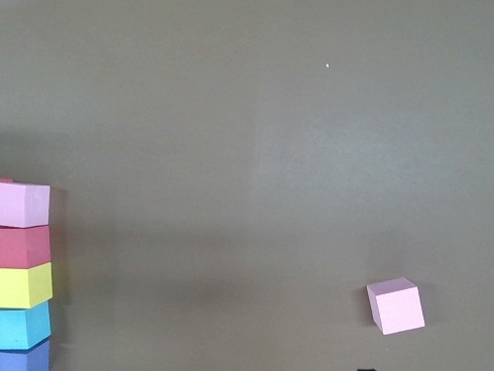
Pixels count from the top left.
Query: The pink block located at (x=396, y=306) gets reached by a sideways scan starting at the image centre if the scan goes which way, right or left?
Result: Right.
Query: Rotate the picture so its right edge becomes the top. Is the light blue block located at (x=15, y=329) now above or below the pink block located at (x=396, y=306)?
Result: Below.
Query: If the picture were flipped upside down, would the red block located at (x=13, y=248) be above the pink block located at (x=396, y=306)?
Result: No.
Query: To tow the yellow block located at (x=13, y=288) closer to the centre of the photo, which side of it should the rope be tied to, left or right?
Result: Right.
